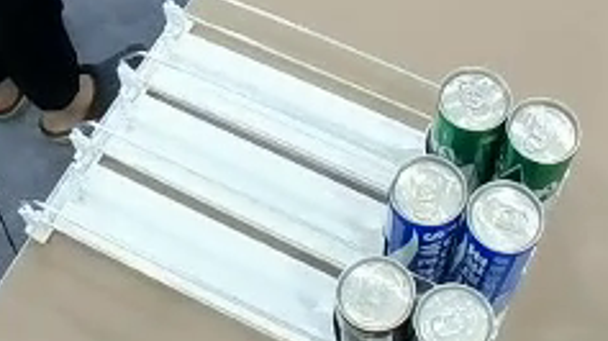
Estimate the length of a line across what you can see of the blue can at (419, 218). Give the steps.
Actual size ≈ 4.7 cm
Endpoints: (388, 214), (459, 224)
Size in the image = √((459 - 388)² + (224 - 214)²) = 72 px
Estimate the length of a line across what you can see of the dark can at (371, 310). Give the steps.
Actual size ≈ 4.6 cm
Endpoints: (337, 307), (409, 315)
Size in the image = √((409 - 337)² + (315 - 307)²) = 72 px
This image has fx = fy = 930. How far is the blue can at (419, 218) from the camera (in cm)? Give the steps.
Distance = focal length · actual size / size in the image = 930 · 4.7 / 72 = 60.7 cm
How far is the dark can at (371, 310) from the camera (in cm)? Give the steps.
Distance = focal length · actual size / size in the image = 930 · 4.6 / 72 = 59.4 cm
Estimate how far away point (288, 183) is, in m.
0.756
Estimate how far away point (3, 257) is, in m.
1.740
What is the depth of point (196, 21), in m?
0.827
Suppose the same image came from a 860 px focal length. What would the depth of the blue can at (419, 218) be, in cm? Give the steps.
Distance = focal length · actual size / size in the image = 860 · 4.7 / 72 = 56.1 cm
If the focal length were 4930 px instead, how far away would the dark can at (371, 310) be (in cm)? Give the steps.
Distance = focal length · actual size / size in the image = 4930 · 4.6 / 72 = 315.0 cm
